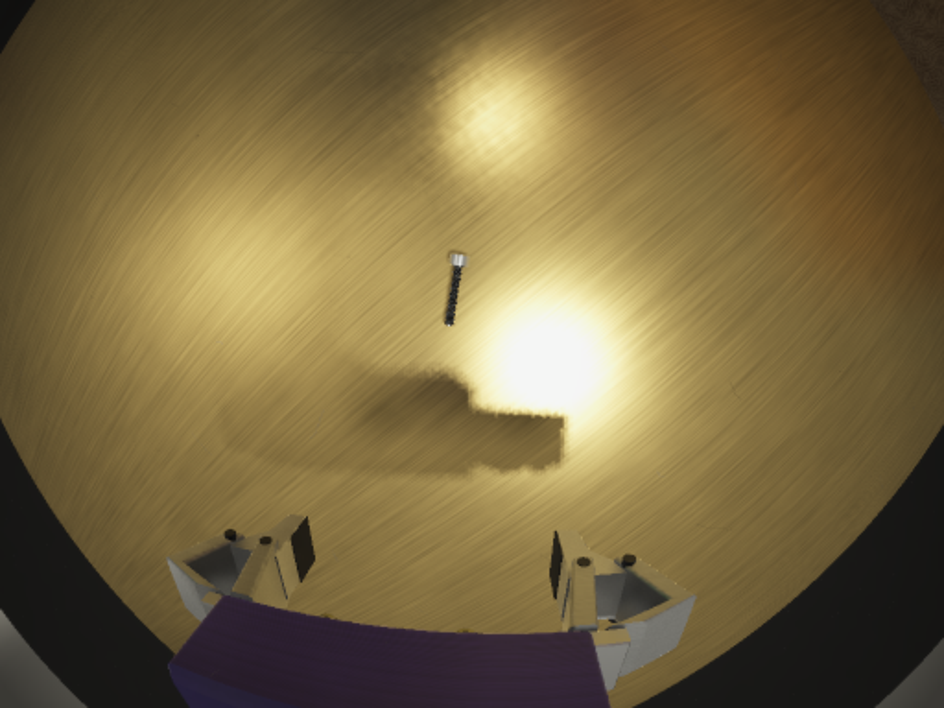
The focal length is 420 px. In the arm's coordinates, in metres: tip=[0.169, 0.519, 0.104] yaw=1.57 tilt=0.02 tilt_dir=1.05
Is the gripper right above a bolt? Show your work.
Bolt: pixel (456, 284)
Where the gripper would land: (443, 468)
Gap right in the image ≈ 0.006 m
Gap up in the image ≈ 0.094 m
Image right, in the arm's axes = (cos(yaw), sin(yaw)) = (cos(1.57), sin(1.57)) = (0.001, 1.000)
Image up, in the arm's axes = (-sin(yaw), cos(yaw)) = (-1.000, 0.001)
Move = gap right · image right + gap up · image up = 0.006 · (0.001, 1.000) + 0.094 · (-1.000, 0.001) = (-0.094, 0.006) m
Goal = tip + move = (0.169, 0.519) + (-0.094, 0.006) = (0.075, 0.525) m
Distance to move = √((-0.094)² + 0.006²) = 0.094 m
Lined up (within 0.02 m)? 0.094 ≥ 0.02, so no
